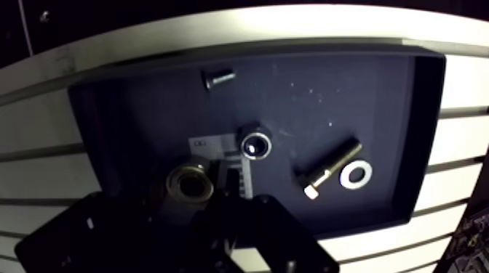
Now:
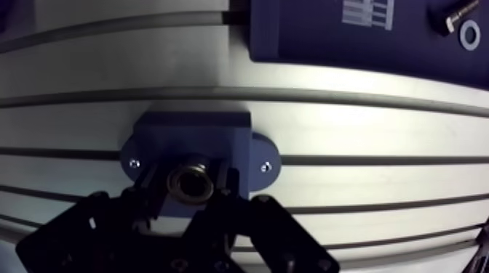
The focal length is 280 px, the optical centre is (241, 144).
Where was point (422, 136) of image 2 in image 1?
hidden
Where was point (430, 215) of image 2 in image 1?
out of view
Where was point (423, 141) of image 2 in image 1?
hidden
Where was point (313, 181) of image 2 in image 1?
out of view
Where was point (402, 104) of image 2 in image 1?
hidden
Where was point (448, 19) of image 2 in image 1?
[309, 187]
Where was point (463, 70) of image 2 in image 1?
[352, 203]
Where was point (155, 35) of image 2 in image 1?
hidden
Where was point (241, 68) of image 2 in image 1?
hidden
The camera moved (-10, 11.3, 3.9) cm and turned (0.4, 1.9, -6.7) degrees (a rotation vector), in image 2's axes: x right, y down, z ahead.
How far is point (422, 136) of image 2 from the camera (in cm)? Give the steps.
In image 1: hidden, so can't triangulate
Depth by eye ≈ 19.4 cm
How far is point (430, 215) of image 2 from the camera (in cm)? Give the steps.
In image 1: out of view, so can't triangulate
Depth by eye ≈ 23.6 cm
